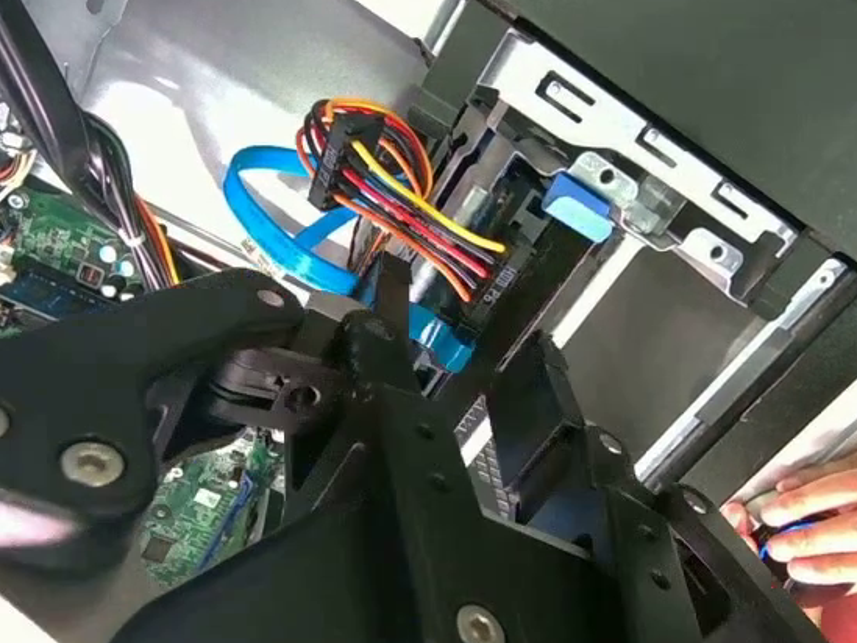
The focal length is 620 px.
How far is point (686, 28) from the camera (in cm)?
11.4
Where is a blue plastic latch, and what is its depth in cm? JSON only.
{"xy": [572, 203], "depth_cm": 14.0}
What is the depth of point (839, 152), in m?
0.127
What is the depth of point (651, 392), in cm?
20.3
